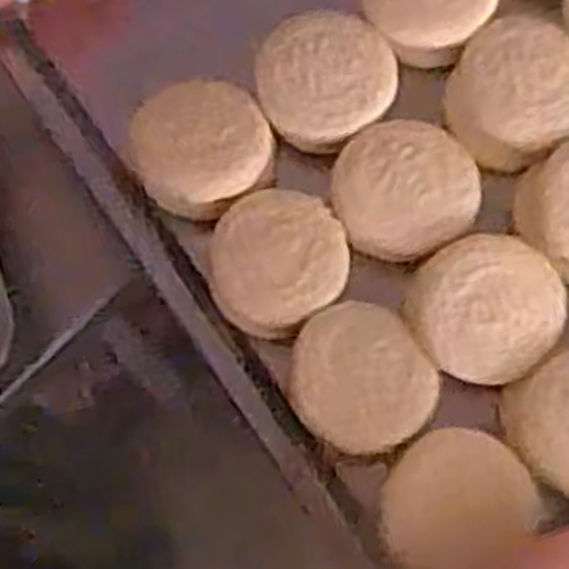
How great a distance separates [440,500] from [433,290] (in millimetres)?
99

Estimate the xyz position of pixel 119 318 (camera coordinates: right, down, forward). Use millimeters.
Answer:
(-94, 19, 612)

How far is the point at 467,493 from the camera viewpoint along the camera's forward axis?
1.652ft

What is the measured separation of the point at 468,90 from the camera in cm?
55.7

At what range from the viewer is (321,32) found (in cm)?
55.3

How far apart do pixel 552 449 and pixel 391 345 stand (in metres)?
0.089

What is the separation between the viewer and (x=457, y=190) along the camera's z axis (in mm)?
525

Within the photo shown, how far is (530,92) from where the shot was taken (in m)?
0.544

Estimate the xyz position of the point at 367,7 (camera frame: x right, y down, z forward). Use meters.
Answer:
(0.043, -0.143, 0.551)

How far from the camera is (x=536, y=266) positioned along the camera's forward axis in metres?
0.503

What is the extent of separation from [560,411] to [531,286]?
59mm

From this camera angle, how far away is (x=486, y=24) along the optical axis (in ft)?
1.803

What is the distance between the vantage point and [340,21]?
21.77 inches

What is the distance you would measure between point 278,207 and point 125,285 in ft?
0.403

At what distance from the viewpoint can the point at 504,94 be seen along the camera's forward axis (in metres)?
0.548

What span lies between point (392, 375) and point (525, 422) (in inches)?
2.56

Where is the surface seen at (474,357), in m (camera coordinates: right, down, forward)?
(0.091, 0.035, 0.513)

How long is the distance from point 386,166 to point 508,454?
0.151 metres
